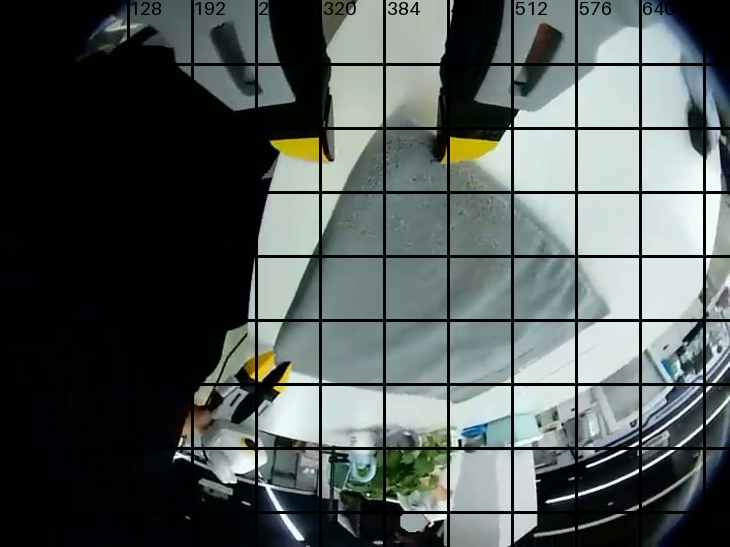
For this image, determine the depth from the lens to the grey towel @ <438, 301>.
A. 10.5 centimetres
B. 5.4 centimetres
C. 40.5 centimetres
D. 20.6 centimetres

D. 20.6 centimetres

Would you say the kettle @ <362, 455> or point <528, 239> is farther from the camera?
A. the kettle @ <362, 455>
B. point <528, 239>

A. the kettle @ <362, 455>

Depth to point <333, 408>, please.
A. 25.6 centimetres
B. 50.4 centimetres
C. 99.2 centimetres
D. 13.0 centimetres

B. 50.4 centimetres

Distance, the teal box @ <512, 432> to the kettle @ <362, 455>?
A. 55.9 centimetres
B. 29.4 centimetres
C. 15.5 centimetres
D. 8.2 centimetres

A. 55.9 centimetres

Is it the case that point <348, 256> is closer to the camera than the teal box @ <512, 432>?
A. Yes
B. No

A. Yes

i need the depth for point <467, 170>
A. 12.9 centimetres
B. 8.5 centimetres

A. 12.9 centimetres

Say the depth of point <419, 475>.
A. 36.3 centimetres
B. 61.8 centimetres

B. 61.8 centimetres

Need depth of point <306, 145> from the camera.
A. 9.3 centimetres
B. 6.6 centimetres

A. 9.3 centimetres

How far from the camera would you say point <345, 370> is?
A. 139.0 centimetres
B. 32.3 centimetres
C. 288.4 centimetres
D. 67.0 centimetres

B. 32.3 centimetres

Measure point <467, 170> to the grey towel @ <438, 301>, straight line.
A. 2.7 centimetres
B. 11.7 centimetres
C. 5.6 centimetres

B. 11.7 centimetres

